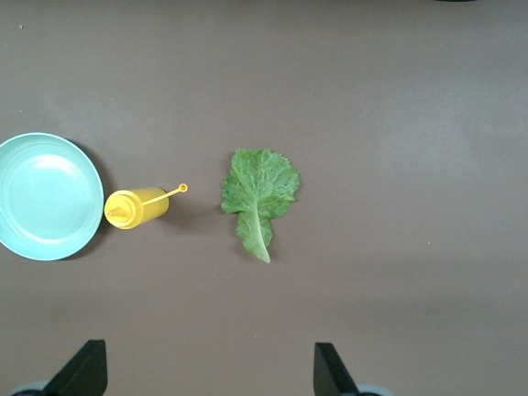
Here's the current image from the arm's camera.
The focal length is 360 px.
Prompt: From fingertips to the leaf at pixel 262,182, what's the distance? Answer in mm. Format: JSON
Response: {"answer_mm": 395}

